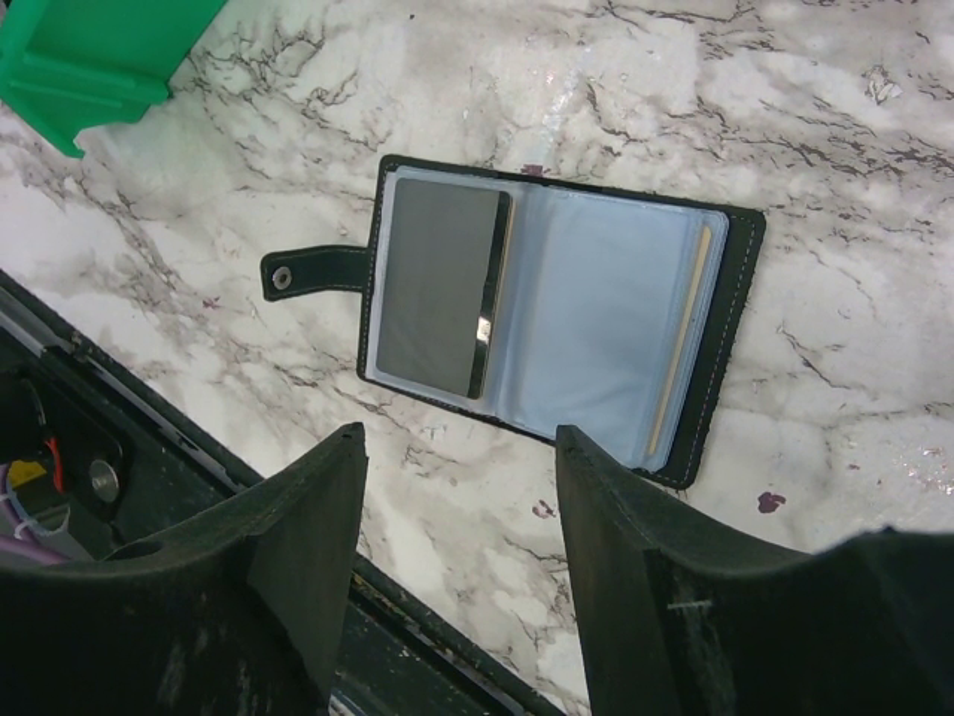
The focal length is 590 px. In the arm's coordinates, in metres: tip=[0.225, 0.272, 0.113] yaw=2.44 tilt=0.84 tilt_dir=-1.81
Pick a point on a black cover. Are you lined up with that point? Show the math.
Black cover: pixel (319, 264)
Spot straight below the gripper: (569, 383)
Offset right in the picture ≈ -0.112 m
Offset up in the picture ≈ 0.047 m
Picture right, in the arm's axes = (cos(yaw), sin(yaw)) = (cos(2.44), sin(2.44)) = (-0.764, 0.645)
Picture up, in the arm's axes = (-sin(yaw), cos(yaw)) = (-0.645, -0.764)
Move = offset right × picture right + offset up × picture up = -0.112 × (-0.764, 0.645) + 0.047 × (-0.645, -0.764) = (0.055, -0.108) m
Target = tip + move = (0.225, 0.272) + (0.055, -0.108) = (0.280, 0.164) m
Distance to move = √(0.055² + (-0.108)²) = 0.121 m
Lined up (within 0.02 m)? 0.121 ≥ 0.02, so no
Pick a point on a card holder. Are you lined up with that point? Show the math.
Card holder: pixel (534, 305)
Spot straight below the gripper: (569, 383)
Offset right in the picture ≈ -0.015 m
Offset up in the picture ≈ 0.030 m
Picture right, in the arm's axes = (cos(yaw), sin(yaw)) = (cos(2.44), sin(2.44)) = (-0.764, 0.645)
Picture up, in the arm's axes = (-sin(yaw), cos(yaw)) = (-0.645, -0.764)
Move = offset right × picture right + offset up × picture up = -0.015 × (-0.764, 0.645) + 0.030 × (-0.645, -0.764) = (-0.008, -0.033) m
Target = tip + move = (0.225, 0.272) + (-0.008, -0.033) = (0.217, 0.239) m
Distance to move = √((-0.008)² + (-0.033)²) = 0.034 m
Lined up (within 0.02 m)? 0.034 ≥ 0.02, so no
